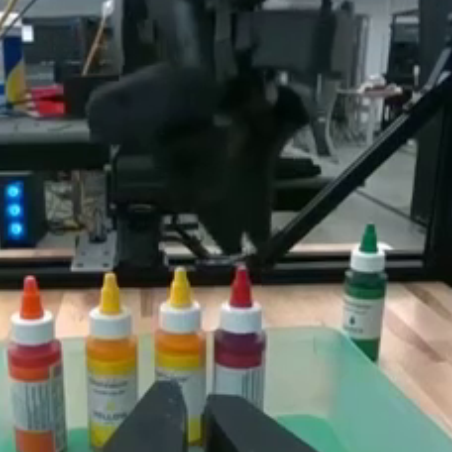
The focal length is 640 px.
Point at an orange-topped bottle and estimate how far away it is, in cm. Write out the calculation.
Location: (36, 363)
Opposite edges: (8, 369), (61, 366)
Span in the image = sqrt((61 - 8)^2 + (369 - 366)^2) = 53 px
Real span ≈ 3.5 cm
Depth = focal length * real span / span in the image = 640 * 3.5 / 53 = 42.3 cm
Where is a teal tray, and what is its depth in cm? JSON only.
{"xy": [336, 401], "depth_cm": 47.9}
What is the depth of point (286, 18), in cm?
36.9
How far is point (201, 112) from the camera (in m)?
0.362
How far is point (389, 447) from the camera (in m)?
0.401
